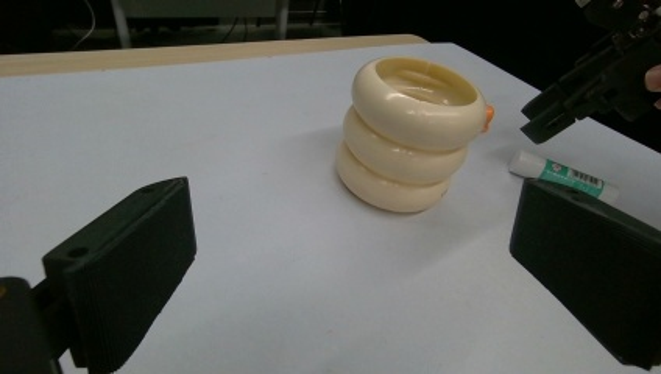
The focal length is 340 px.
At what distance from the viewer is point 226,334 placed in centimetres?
19.2

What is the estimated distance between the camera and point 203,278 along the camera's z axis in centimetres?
21.4

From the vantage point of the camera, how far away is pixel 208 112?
0.344 m

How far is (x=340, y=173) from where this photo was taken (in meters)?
0.289

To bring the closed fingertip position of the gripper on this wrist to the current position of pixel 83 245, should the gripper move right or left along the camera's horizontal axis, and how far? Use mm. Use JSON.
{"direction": "left", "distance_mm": 54}

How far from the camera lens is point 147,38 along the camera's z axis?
1.778m

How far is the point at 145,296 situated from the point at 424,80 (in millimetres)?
272

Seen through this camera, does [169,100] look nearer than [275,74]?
Yes

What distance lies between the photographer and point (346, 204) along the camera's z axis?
28.4 cm

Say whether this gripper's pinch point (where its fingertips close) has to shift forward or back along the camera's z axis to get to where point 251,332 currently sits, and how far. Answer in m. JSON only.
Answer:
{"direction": "forward", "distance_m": 0.083}

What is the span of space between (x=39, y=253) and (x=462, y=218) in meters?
0.308

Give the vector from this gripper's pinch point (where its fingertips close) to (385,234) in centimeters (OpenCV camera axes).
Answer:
(3.4, 3.5, 15.6)

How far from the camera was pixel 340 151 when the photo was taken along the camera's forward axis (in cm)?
28.7

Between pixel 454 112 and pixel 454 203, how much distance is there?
0.108m

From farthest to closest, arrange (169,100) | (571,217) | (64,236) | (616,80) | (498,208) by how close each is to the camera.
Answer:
1. (169,100)
2. (498,208)
3. (616,80)
4. (64,236)
5. (571,217)

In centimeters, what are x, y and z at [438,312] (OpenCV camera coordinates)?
(7.2, 8.4, 22.6)

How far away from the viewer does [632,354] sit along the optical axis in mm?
67

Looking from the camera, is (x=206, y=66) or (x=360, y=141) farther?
(x=206, y=66)

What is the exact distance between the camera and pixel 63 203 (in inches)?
9.27

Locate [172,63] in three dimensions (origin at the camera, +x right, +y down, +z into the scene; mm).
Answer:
(-209, -164, 443)

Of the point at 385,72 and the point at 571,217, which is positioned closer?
the point at 571,217

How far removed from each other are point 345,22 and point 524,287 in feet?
4.921

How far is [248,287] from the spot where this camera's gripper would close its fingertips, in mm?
135

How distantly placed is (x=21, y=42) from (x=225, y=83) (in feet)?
4.481

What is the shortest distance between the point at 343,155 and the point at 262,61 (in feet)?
0.794

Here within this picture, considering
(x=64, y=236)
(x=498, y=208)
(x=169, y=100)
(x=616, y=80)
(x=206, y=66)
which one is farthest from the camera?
(x=206, y=66)

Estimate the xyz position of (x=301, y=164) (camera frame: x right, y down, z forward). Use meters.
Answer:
(-0.027, -0.021, 0.312)
